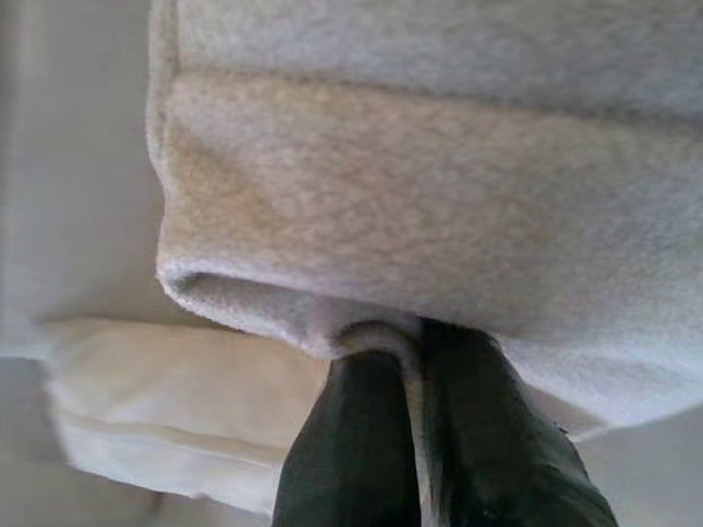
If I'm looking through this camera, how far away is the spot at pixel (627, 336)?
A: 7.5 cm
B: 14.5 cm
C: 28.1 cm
A: 7.5 cm
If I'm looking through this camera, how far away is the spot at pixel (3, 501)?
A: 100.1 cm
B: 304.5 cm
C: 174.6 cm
A: 100.1 cm
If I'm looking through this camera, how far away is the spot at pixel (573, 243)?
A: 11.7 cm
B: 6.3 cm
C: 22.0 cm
B: 6.3 cm
